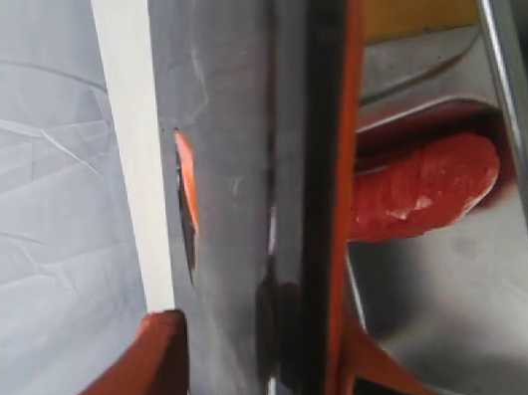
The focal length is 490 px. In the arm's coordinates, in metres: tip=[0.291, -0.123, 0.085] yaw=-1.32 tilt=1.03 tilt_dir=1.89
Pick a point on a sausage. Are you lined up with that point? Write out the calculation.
Sausage: pixel (424, 191)
Where the gripper would land if it went straight down: (516, 245)
Offset right in the picture ≈ -0.019 m
Offset up in the picture ≈ 0.019 m
Picture right, in the arm's axes = (cos(yaw), sin(yaw)) = (cos(-1.32), sin(-1.32)) = (0.248, -0.969)
Picture up, in the arm's axes = (-sin(yaw), cos(yaw)) = (0.969, 0.248)
Move = offset right · picture right + offset up · picture up = -0.019 · (0.248, -0.969) + 0.019 · (0.969, 0.248) = (0.014, 0.023) m
Target = tip + move = (0.291, -0.123) + (0.014, 0.023) = (0.305, -0.100) m
Length of the move = √(0.014² + 0.023²) = 0.027 m
Lined up (within 0.02 m)? 0.027 ≥ 0.02, so no
